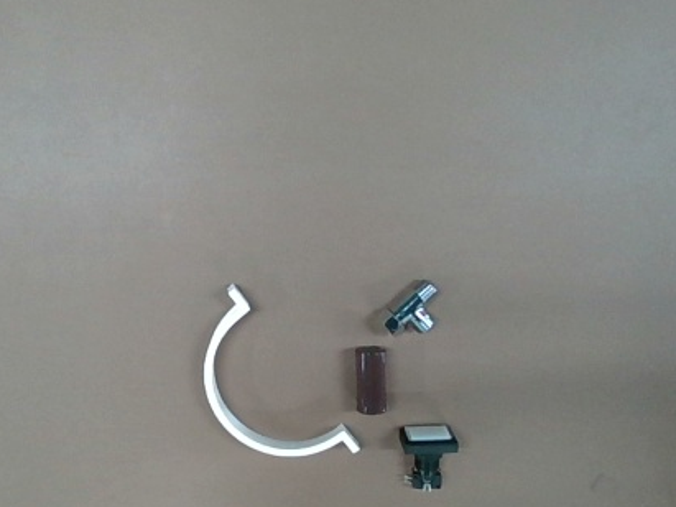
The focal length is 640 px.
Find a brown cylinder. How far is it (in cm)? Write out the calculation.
Pixel: (369, 354)
Edge pixels: (370, 346), (370, 413)
Span in the image = 413 - 346 = 67 px
Physical span ≈ 6.4 cm
Depth = focal length * physical span / span in the image = 640 * 6.4 / 67 = 61.1 cm
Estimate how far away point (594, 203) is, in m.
0.589
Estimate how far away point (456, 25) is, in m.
0.570
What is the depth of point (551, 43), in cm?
56.9
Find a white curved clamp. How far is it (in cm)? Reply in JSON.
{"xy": [244, 435], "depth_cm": 61.9}
